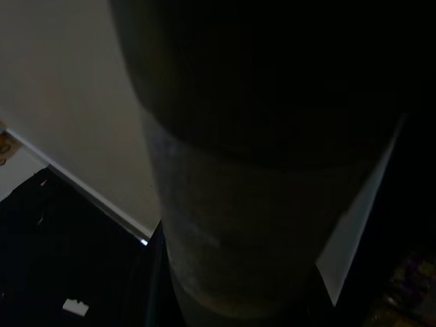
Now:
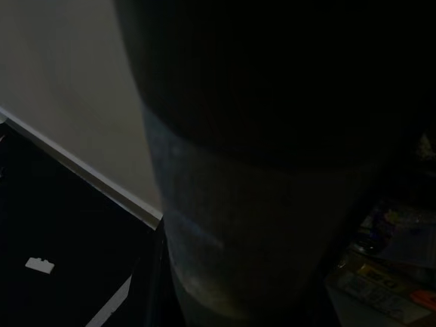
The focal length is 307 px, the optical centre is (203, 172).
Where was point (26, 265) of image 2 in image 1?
[63, 307]
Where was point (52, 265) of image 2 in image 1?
[87, 307]
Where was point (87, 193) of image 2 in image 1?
[120, 236]
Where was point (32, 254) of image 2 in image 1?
[68, 296]
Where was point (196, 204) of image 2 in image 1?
on the gripper
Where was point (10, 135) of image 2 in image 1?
[52, 179]
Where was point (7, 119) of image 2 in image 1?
[49, 165]
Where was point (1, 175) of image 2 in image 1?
[42, 218]
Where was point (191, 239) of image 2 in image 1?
on the gripper
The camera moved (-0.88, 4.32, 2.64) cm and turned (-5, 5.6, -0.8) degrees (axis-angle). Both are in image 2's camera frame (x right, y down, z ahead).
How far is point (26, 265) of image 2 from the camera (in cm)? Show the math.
Same point in image 1: (63, 307)
Lens distortion: small
Without the rotation = (63, 307) rotated by (5, -5.6, 0.8) degrees = (29, 280)
Disparity in y = 280 − 265 = 15 px
Pixels from centre = 280 − 172 = 108 px
Depth = (focal length × move down − pixels from centre × move ahead) / disparity = (307 × 4.32 − 108 × 2.64) / 15 = (1326.24 − 285.12) / 15 = 1041.12 / 15 = 69.4 cm
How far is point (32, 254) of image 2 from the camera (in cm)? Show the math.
Same point in image 1: (68, 296)
Lens distortion: small
Without the rotation = (68, 296) rotated by (5, -5.6, 0.8) degrees = (34, 269)
Disparity in y = 269 − 254 = 15 px
Pixels from centre = 269 − 172 = 97 px
Depth = (focal length × move down − pixels from centre × move ahead) / disparity = (307 × 4.32 − 97 × 2.64) / 15 = (1326.24 − 256.08) / 15 = 1070.16 / 15 = 71.3 cm
